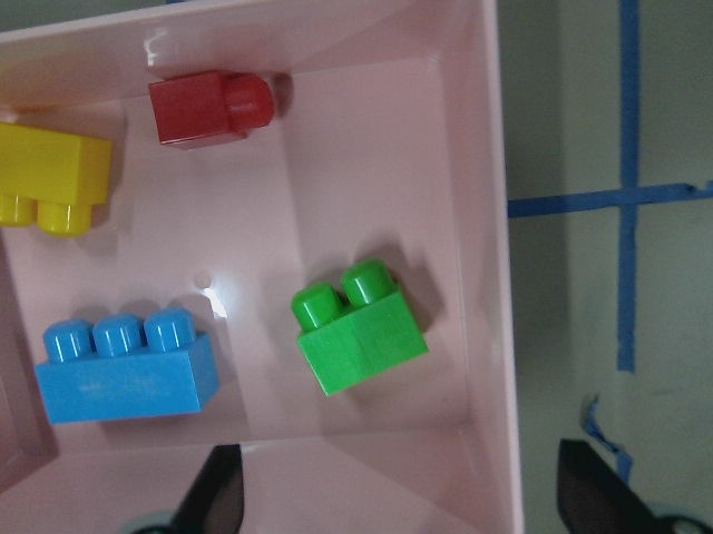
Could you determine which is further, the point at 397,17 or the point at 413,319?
the point at 413,319

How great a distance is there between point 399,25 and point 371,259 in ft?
0.41

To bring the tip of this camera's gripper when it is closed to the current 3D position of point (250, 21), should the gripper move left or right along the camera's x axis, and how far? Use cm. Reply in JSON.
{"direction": "left", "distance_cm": 5.4}

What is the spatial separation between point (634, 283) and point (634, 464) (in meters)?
0.12

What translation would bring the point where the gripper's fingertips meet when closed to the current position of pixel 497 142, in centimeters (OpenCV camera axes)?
(3.9, -10.3, 2.8)

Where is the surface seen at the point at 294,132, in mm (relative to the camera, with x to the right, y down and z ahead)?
(-36, -76, 292)

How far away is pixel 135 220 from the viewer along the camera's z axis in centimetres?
30.9

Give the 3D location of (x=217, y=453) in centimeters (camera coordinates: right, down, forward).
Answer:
(-3.8, 5.0, 13.8)

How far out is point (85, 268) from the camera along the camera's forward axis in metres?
0.32

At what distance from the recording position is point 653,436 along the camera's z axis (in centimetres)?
31.6

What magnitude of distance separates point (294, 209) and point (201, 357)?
10.3 cm

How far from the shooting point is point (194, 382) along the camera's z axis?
0.29 meters

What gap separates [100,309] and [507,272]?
0.25 meters

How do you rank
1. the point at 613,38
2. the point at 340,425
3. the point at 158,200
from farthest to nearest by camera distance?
the point at 340,425, the point at 158,200, the point at 613,38

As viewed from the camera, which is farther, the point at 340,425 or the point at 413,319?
the point at 340,425

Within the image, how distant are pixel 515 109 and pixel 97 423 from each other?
0.32 meters

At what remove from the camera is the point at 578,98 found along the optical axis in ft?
0.92

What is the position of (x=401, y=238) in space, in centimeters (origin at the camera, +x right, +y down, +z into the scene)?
(2.5, -1.6, 30.0)

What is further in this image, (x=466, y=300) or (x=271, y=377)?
(x=271, y=377)

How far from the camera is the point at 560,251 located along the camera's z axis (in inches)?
11.72

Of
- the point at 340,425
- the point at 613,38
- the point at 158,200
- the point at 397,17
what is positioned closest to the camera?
the point at 397,17

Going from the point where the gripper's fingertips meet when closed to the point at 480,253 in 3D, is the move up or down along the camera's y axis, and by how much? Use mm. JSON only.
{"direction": "up", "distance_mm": 64}

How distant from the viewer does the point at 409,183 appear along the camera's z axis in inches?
11.53

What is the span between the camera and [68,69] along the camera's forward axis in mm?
232

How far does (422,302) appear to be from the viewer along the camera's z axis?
306mm

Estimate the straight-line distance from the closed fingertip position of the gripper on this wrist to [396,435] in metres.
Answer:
0.17

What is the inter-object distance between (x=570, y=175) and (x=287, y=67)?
0.17 metres
